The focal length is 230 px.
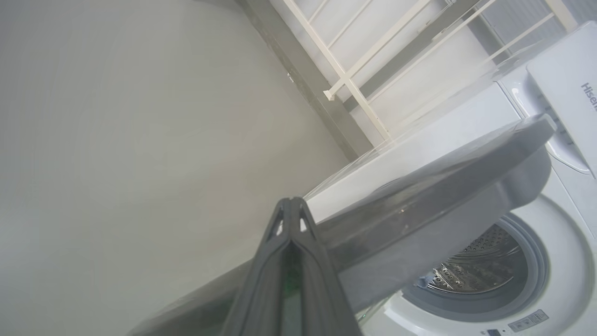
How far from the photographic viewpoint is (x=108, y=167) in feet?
1.697

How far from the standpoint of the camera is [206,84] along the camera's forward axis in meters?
0.783

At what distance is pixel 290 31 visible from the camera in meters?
1.094

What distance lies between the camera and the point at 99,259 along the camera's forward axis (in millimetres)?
439

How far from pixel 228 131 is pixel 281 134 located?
0.683 feet

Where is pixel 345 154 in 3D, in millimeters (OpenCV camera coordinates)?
(211, -34, 1047)

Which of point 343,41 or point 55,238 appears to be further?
point 343,41

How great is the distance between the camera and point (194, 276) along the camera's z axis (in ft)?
1.743

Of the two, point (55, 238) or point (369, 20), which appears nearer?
point (55, 238)

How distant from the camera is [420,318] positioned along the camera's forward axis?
0.555 m

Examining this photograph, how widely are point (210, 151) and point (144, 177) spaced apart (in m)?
0.193

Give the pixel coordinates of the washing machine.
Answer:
(559,84)

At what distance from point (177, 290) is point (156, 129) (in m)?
0.421

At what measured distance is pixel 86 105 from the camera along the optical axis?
53.2 cm

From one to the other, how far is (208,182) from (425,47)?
0.880m

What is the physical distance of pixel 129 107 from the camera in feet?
1.976

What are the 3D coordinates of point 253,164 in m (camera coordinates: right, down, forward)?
(-0.155, 0.011, 0.780)

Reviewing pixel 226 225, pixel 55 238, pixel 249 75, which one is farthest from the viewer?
pixel 249 75
